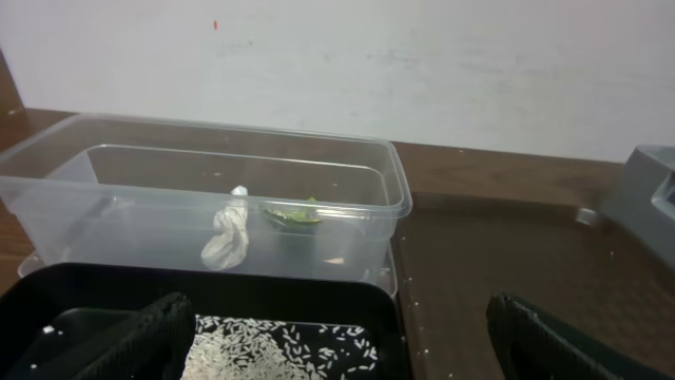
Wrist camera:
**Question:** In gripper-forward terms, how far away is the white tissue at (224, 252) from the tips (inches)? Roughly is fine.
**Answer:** ~6 in

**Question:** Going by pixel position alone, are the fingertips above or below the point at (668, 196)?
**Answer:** Below

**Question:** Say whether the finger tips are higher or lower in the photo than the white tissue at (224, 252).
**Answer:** Lower

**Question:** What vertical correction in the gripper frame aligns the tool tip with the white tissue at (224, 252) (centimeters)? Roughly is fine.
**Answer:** Down by 9 cm

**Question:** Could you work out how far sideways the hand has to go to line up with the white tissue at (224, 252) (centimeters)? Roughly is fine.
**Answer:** Left by 9 cm

